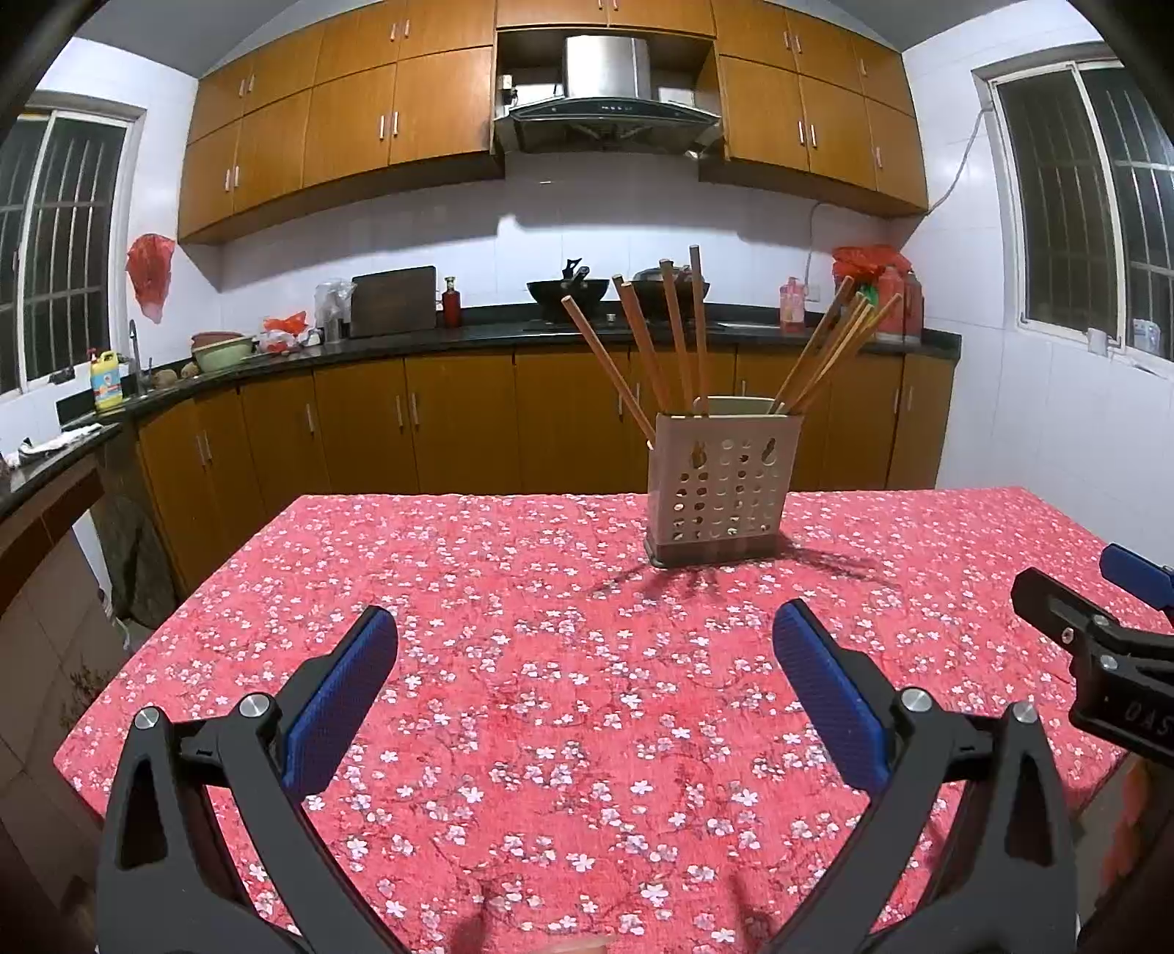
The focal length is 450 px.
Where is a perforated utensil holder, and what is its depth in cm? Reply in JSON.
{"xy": [719, 472], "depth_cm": 37.5}
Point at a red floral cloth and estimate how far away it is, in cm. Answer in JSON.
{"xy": [585, 743], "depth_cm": 22.9}
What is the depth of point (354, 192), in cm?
150.8
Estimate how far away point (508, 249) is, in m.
1.80
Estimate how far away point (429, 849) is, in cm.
15.6
